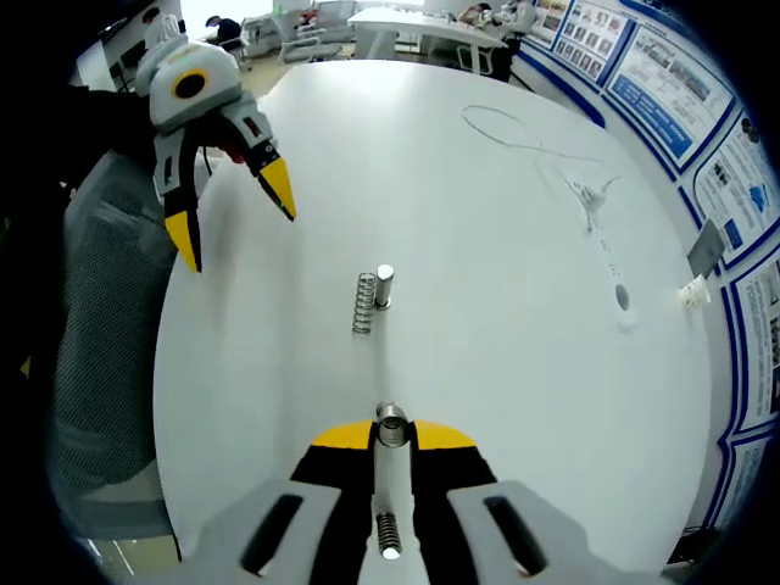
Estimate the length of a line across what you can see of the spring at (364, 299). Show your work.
True size: about 5.4 cm
Edges: (361, 333), (368, 273)
Apparent size = sqrt((368 - 361)^2 + (333 - 273)^2) = 60 px
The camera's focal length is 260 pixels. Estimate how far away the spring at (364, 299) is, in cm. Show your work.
Depth = focal length * true size / apparent size = 260 * 5.4 / 60 = 23.4 cm
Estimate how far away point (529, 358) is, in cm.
22.2
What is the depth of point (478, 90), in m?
0.433
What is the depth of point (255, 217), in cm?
24.6
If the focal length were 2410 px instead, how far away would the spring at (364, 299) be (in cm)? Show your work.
Depth = focal length * true size / apparent size = 2410 * 5.4 / 60 = 216.9 cm
